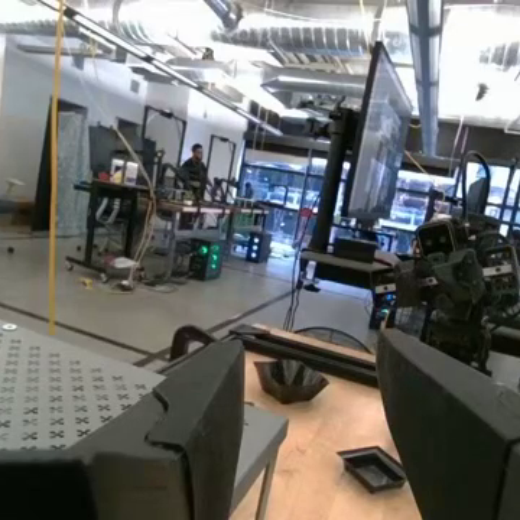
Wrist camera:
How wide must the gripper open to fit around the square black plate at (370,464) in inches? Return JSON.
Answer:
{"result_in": 2.3}
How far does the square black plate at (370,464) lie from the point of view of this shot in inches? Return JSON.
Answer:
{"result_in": 20.0}
